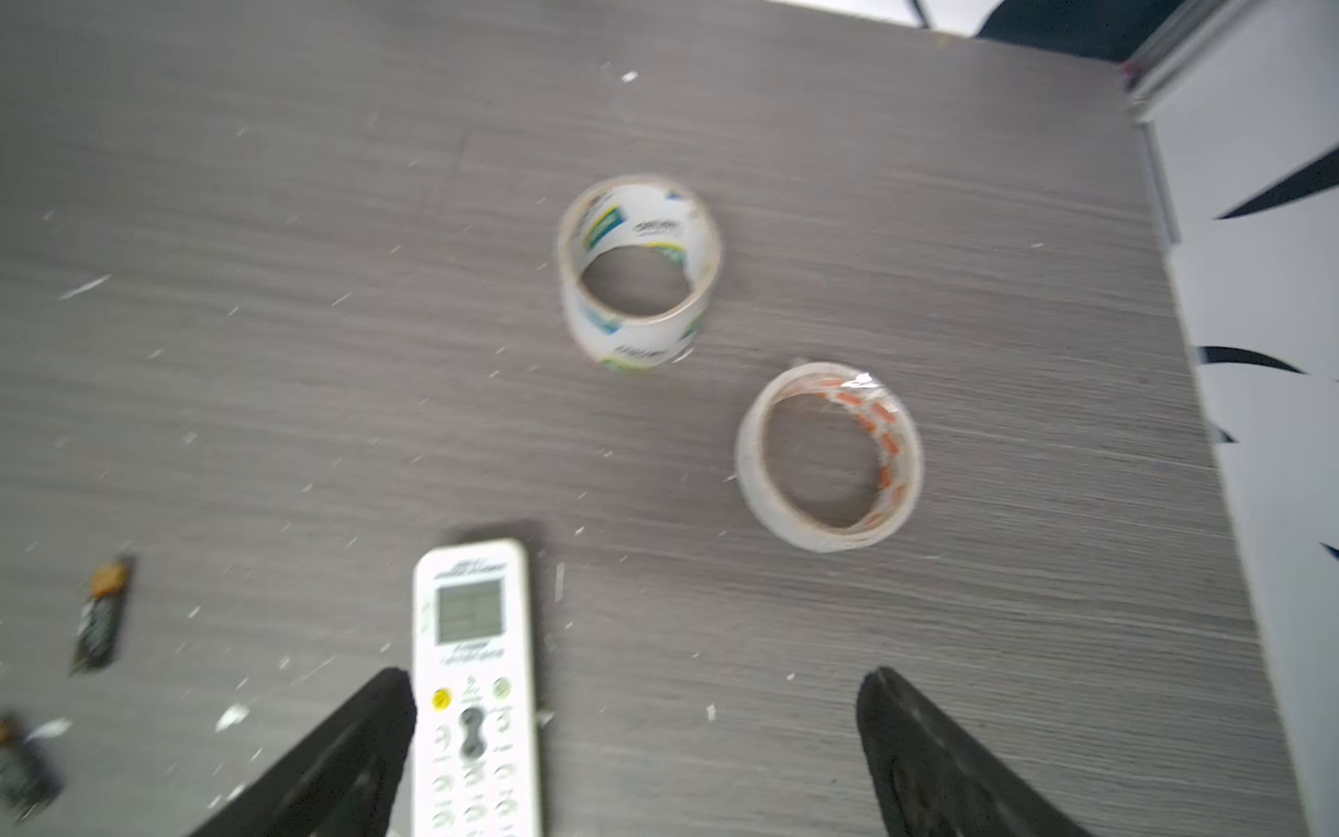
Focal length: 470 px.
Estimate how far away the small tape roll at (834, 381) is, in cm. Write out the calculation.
Actual span ~ 9.3 cm
Edge pixels: (829, 363), (829, 552)
Span in pixels = 552 - 363 = 189 px
Depth = focal length * actual span / span in pixels = 470 * 9.3 / 189 = 23.1 cm
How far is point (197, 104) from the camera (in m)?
0.31
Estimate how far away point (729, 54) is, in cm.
35.6
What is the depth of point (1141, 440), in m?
0.28
